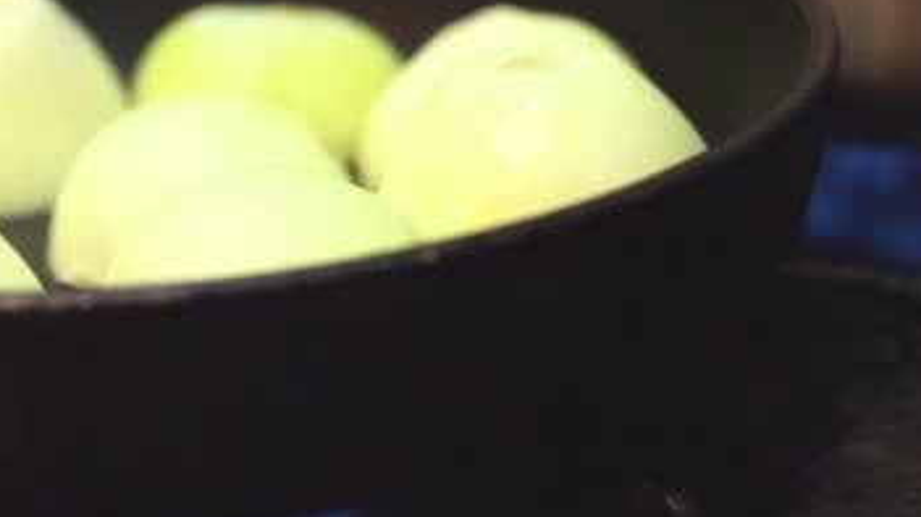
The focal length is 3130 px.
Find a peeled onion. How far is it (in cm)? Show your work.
Position in the image: (531, 140)
Edges: (381, 179), (673, 103)
Size in the image = sqrt((673 - 381)^2 + (179 - 103)^2) = 302 px
True size: about 6.1 cm
Distance from the camera = focal length * true size / size in the image = 3130 * 6.1 / 302 = 63.2 cm
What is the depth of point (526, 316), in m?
0.55
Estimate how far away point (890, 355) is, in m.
0.67
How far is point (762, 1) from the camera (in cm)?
68.2
